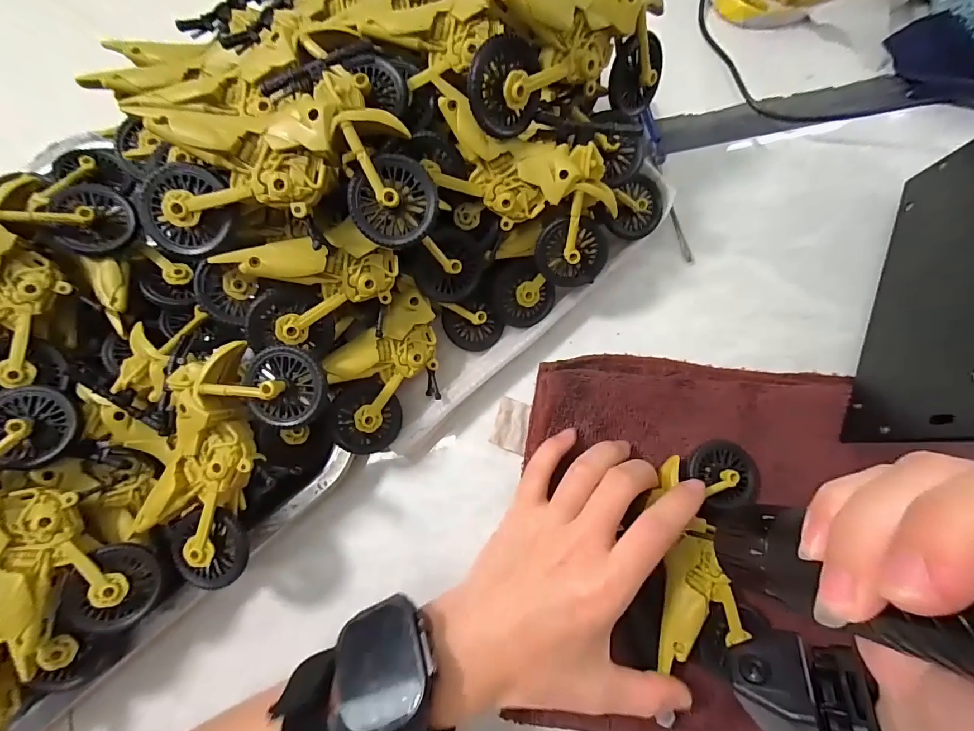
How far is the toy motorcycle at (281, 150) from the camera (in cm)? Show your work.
Edge pixels: (137, 214), (428, 173)
True size ≈ 12.3 cm
Size in pixels = √((428 - 137)² + (214 - 173)²) = 294 px
Focal length ≈ 440 px
Depth = focal length × true size / size in pixels = 440 × 12.3 / 294 = 18.4 cm
